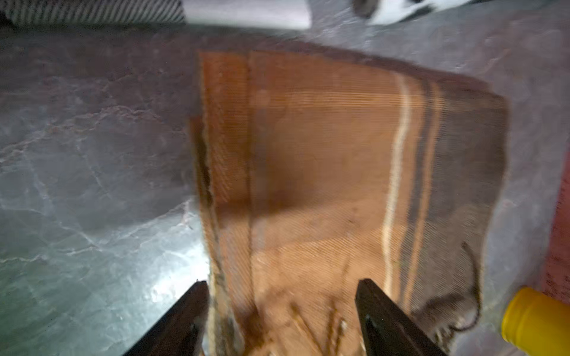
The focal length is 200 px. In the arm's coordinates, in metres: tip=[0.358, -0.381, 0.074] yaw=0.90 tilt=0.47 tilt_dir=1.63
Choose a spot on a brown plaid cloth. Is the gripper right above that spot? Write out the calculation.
Brown plaid cloth: at (351, 160)
Going straight down, the gripper lands at: (264, 253)
Error right in the picture ≈ 0.060 m
Error up in the picture ≈ 0.054 m
Picture right, in the arm's axes = (cos(yaw), sin(yaw)) = (cos(0.90), sin(0.90)) = (0.622, 0.783)
Picture up, in the arm's axes = (-sin(yaw), cos(yaw)) = (-0.783, 0.622)
Move = error right × picture right + error up × picture up = 0.060 × (0.622, 0.783) + 0.054 × (-0.783, 0.622) = (-0.005, 0.081) m
Target = tip + move = (0.358, -0.381) + (-0.005, 0.081) = (0.353, -0.300) m
Length of the move = √((-0.005)² + 0.081²) = 0.081 m
Lined up (within 0.02 m)? 0.081 ≥ 0.02, so no
